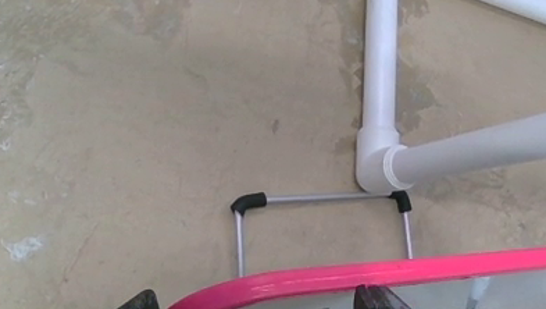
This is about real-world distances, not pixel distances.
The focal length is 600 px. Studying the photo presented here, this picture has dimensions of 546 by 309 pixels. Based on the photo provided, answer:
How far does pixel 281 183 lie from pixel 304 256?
0.191 feet

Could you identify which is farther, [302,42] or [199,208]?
[302,42]

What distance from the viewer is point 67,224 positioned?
38.1 centimetres

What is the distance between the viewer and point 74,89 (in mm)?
397

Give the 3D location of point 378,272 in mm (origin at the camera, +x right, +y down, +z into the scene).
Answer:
(27, 30, 151)

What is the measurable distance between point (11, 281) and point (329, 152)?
0.796 feet

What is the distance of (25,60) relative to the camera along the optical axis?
38.7 cm

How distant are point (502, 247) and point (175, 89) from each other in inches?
12.70

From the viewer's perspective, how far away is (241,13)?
18.01 inches

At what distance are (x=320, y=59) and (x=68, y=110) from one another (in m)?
0.196

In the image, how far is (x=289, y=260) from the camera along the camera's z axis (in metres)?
0.440

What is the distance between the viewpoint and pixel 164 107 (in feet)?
1.379

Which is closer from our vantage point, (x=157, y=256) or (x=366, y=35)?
(x=157, y=256)

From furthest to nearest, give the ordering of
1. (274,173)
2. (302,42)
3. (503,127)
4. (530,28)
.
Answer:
1. (530,28)
2. (302,42)
3. (274,173)
4. (503,127)

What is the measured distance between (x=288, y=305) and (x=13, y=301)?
0.271 metres

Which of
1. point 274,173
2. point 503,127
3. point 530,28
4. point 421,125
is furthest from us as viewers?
point 530,28

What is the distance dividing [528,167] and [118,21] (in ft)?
1.285

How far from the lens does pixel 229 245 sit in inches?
16.64

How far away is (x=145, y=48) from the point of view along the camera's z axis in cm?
42.2

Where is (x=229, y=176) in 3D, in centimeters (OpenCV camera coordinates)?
(-3.1, 1.6, 43.2)

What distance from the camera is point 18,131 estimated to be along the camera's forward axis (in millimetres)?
378

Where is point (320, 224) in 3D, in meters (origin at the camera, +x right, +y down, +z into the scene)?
(0.037, 0.054, 0.455)
